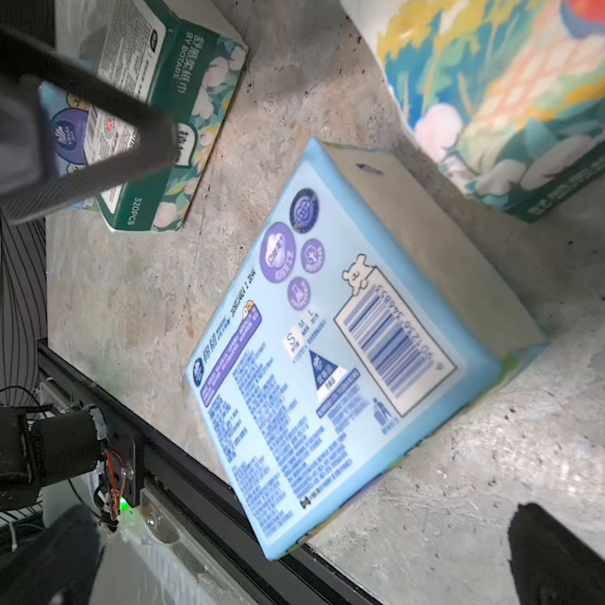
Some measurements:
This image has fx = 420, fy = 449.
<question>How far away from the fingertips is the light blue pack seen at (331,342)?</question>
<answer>approximately 59 millimeters</answer>
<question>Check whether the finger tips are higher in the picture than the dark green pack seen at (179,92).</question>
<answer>nope</answer>
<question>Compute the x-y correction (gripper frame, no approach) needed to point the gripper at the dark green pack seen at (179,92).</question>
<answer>left 70 millimeters, up 76 millimeters</answer>
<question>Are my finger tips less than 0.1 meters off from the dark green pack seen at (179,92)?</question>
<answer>nope</answer>
